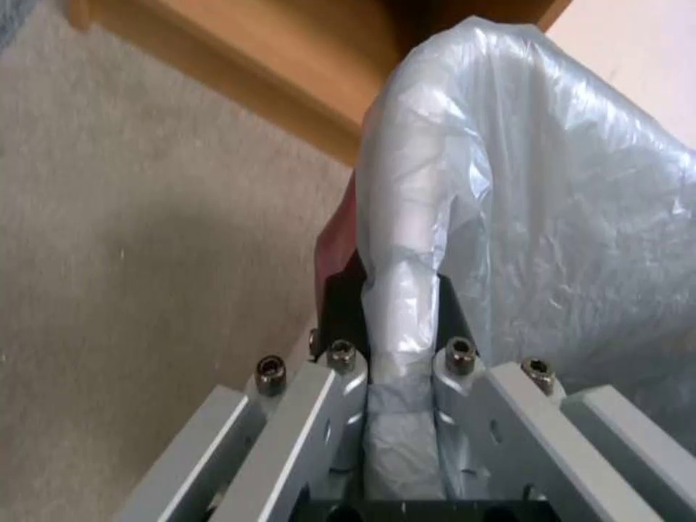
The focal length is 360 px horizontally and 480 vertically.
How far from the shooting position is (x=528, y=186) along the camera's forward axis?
0.146 m

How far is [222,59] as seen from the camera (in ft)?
1.181

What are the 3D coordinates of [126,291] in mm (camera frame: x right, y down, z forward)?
(-189, 18, 301)

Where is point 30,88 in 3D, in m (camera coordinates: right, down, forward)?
(-0.283, -0.116, 0.311)

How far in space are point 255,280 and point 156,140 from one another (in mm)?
144

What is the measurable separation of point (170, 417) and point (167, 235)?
124mm

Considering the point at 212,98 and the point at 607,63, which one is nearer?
the point at 212,98

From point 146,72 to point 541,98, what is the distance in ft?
1.262

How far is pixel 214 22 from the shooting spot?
0.344 metres

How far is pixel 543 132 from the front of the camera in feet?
0.426

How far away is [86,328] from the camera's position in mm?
280

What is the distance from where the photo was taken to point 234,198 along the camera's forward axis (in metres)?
0.373

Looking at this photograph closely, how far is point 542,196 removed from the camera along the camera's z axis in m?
0.149

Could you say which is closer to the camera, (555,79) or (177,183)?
(555,79)

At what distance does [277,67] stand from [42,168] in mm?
218

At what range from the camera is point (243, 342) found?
1.093 feet

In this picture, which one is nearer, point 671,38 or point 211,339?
point 211,339

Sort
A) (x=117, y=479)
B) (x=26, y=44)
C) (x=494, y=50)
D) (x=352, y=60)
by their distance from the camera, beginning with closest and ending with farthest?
(x=494, y=50) → (x=117, y=479) → (x=26, y=44) → (x=352, y=60)

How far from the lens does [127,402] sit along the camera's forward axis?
0.910ft

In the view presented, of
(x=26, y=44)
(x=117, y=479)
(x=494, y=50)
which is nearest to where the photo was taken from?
(x=494, y=50)

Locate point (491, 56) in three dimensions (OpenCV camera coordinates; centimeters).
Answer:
(4.6, -5.0, 11.3)

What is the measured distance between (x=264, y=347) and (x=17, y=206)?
0.714ft

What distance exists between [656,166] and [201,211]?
343 millimetres
